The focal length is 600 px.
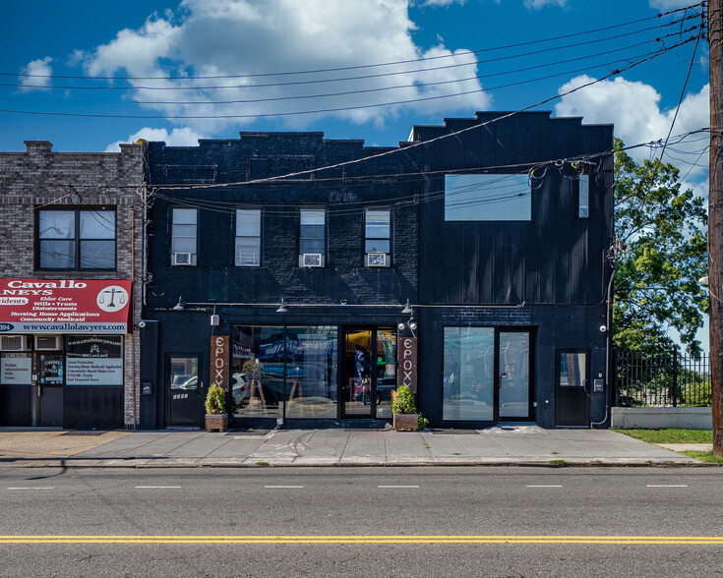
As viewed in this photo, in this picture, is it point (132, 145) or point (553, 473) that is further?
point (132, 145)

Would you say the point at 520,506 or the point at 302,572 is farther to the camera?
the point at 520,506

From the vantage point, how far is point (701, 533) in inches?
286

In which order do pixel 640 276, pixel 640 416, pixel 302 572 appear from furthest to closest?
pixel 640 276
pixel 640 416
pixel 302 572

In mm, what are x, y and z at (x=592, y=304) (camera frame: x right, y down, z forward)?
(6204, 409, 15984)

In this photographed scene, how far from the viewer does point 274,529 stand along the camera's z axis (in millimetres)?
7461

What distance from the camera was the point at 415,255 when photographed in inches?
634

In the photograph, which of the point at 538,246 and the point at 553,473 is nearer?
the point at 553,473

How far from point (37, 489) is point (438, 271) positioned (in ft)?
34.1

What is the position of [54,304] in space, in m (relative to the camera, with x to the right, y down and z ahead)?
(-8.11, 0.40, 15.73)

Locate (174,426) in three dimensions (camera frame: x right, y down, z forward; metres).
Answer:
(-5.07, 3.72, 16.16)

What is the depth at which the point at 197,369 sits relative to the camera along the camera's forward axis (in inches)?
639

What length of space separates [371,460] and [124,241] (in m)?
9.10

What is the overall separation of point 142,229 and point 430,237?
7804 mm

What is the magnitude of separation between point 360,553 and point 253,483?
4256 millimetres

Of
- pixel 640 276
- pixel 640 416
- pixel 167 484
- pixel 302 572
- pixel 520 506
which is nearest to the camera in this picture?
pixel 302 572

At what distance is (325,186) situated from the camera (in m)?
16.3

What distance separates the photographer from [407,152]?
53.4ft

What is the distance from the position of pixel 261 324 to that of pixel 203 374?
2.05m

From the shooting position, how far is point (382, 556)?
644 centimetres

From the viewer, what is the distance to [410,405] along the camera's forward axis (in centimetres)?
1537

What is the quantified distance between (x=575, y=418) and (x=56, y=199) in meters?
15.2

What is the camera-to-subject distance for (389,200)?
1620cm
